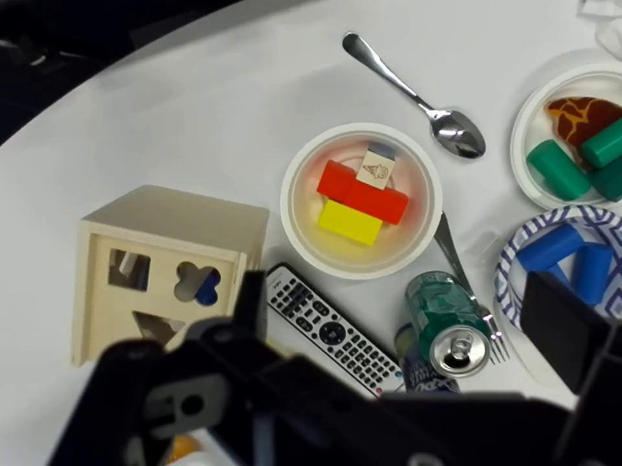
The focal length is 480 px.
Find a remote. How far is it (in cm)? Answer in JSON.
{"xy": [296, 299], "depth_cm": 54.4}
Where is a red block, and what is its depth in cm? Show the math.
Position in the image: (339, 175)
Edges: (329, 197), (343, 165)
Span in pixels = sqrt((343 - 329)**2 + (197 - 165)**2) = 35 px
True span ~ 3.5 cm
Distance from the camera = focal length * true span / span in pixels = 480 * 3.5 / 35 = 48.0 cm
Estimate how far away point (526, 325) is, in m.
0.158
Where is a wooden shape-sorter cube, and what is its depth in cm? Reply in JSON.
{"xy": [175, 227], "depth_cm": 41.6}
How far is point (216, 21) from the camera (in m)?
0.465
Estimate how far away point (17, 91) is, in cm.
125.6
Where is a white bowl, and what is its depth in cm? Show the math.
Position in the image: (354, 261)
Edges: (280, 201), (441, 201)
Span in pixels = 441 - 280 = 161 px
True span ~ 15.8 cm
Distance from the camera = focal length * true span / span in pixels = 480 * 15.8 / 161 = 47.1 cm
